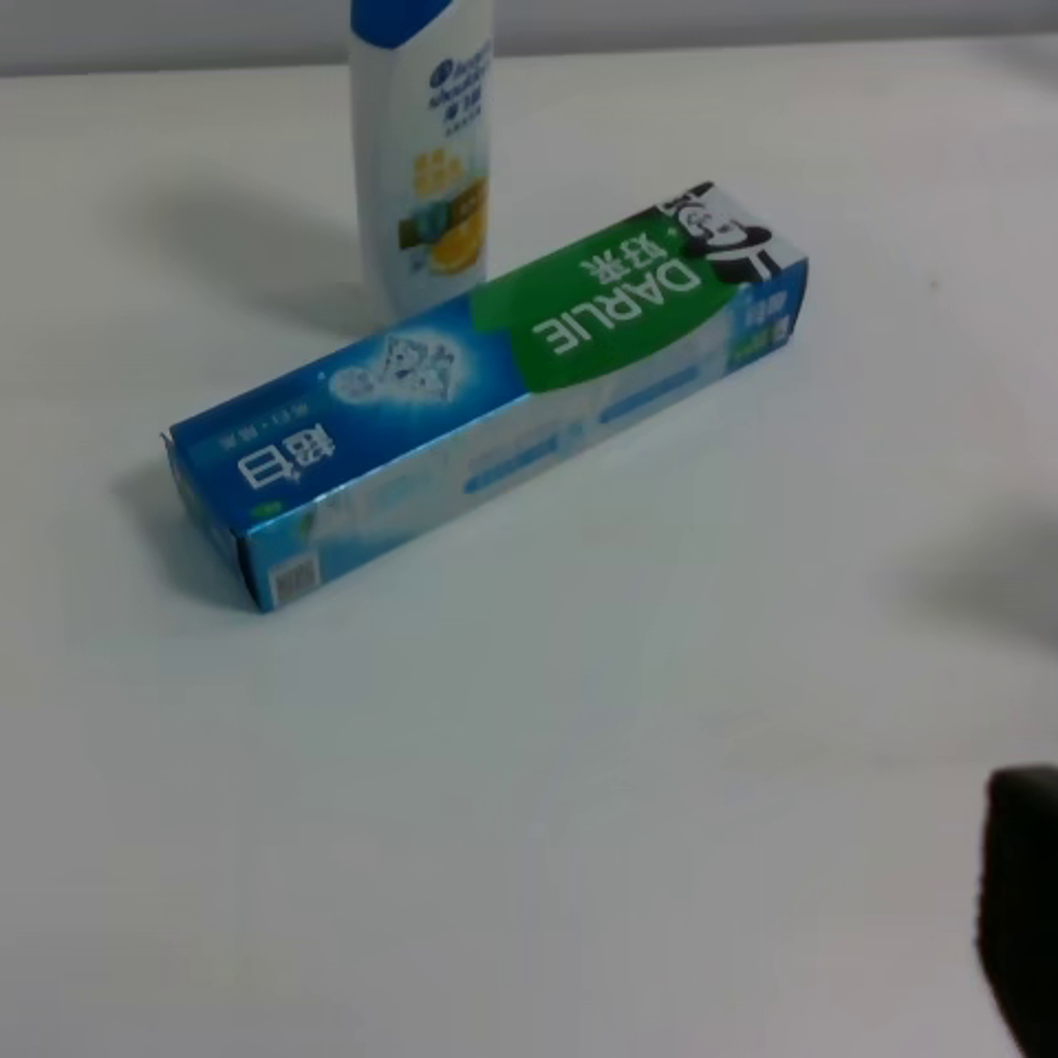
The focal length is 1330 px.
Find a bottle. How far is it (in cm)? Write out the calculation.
Pixel: (426, 142)
Endpoints: (353, 157), (488, 157)
Apparent size = 488 − 353 = 135 px
Real size ≈ 4.7 cm
Depth = focal length × real size / apparent size = 1330 × 4.7 / 135 = 46.3 cm
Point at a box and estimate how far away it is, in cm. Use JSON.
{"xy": [486, 397], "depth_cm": 44.7}
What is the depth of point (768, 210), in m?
0.579
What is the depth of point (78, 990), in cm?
36.8
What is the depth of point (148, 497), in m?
0.479
